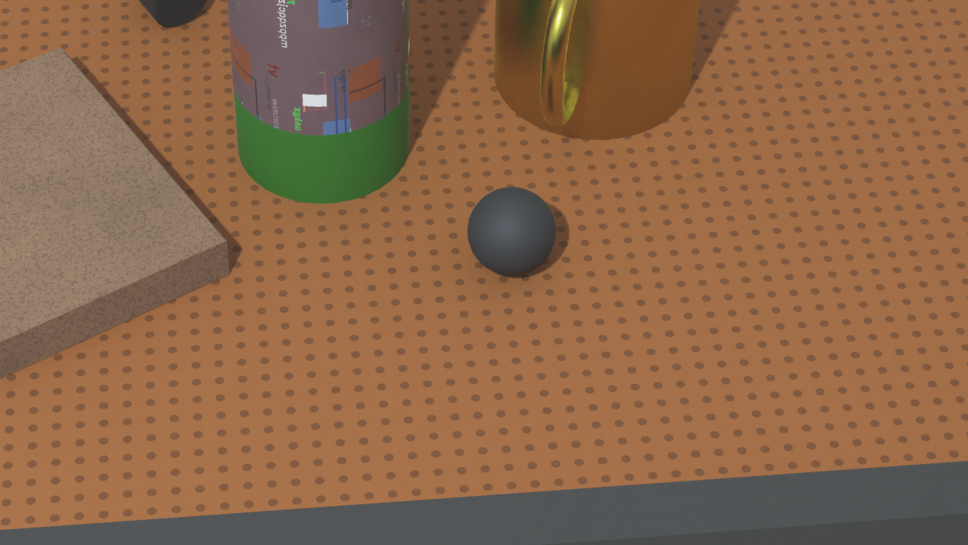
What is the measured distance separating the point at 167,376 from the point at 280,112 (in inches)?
4.82

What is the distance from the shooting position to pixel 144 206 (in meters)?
1.02

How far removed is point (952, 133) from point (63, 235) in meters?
0.40

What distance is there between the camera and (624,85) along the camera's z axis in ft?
3.50

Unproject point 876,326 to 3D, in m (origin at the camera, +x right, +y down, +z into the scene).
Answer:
(0.162, 0.022, 1.012)

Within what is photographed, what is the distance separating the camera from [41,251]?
1.00m

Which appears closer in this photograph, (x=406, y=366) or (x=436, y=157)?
(x=406, y=366)

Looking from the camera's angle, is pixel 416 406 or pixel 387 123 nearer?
pixel 416 406

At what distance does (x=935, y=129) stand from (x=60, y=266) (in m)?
0.39

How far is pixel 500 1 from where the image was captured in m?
1.07

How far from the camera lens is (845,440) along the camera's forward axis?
3.179ft

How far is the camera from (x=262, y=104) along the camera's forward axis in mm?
1026

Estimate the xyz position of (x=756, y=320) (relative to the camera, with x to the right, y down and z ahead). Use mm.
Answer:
(113, 20, 1013)

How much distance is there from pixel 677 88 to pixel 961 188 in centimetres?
13.2

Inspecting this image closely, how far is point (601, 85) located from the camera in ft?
3.50

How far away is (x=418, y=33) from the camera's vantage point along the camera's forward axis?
1.14 meters
